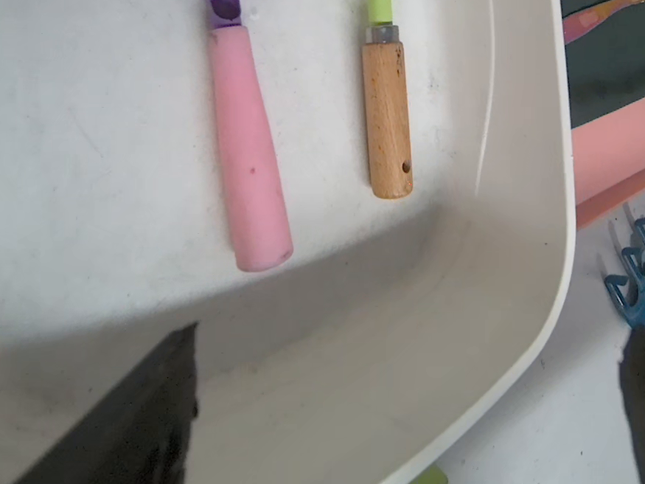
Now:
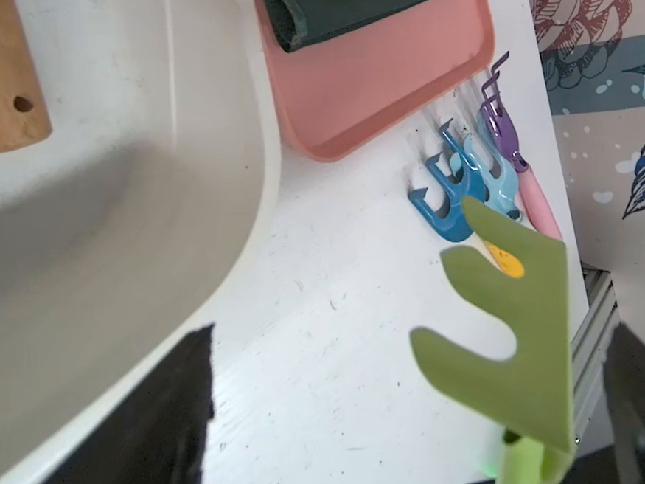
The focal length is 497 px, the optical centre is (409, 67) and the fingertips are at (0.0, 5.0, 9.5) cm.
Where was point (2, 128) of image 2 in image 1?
[393, 182]
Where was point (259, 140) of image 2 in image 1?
[563, 225]
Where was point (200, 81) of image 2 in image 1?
[509, 166]
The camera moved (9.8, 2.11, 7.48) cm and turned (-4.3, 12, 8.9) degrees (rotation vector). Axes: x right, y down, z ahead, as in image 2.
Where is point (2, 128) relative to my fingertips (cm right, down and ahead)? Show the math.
Same point in image 1: (393, 182)
Lens distortion: small
Without the rotation = (393, 182) rotated by (4.3, -12, -8.9) degrees = (304, 155)
Parallax in x = 304 - 2 = 302 px
Pixels from centre = 304 - 409 = -105 px
Depth = (focal length * move right - pixels from centre * move ahead) / parallax = (497 * 9.8 - (-105) * 7.48) / 302 = (4870.6 - (-785.4)) / 302 = 5656 / 302 = 18.7 cm
Right of the camera = (x - centre x) * depth / focal length = (2 - 409) * 18.7 / 497 = -15.3 cm
Down from the camera = (y - centre y) * depth / focal length = (128 - 67) * 18.7 / 497 = 2.3 cm
From the fingertips = (right, down, depth) - fingertips = (-15.3, 2.3, 18.7) - (0.0, 5.0, 9.5) = (-15.3, -2.7, 9.2) cm
Would the fingertips close on that exact spot? no
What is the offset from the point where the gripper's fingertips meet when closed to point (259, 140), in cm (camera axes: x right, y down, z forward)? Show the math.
Same point in image 1: (563, 225)
Lens distortion: small
Without the rotation = (563, 225) rotated by (4.3, -12, -8.9) degrees = (471, 163)
Parallax in x = 471 - 259 = 212 px
Pixels from centre = 471 - 409 = 62 px
Depth = (focal length * move right - pixels from centre * move ahead) / parallax = (497 * 9.8 - 62 * 7.48) / 212 = (4870.6 - 463.76) / 212 = 4406.84 / 212 = 20.8 cm
Right of the camera ~ -6.3 cm
Down from the camera ~ 2.9 cm
From the fingertips = (right, down, depth) - fingertips = (-6.3, 2.9, 20.8) - (0.0, 5.0, 9.5) = (-6.3, -2.1, 11.3) cm
Would the fingertips close on that exact spot? no
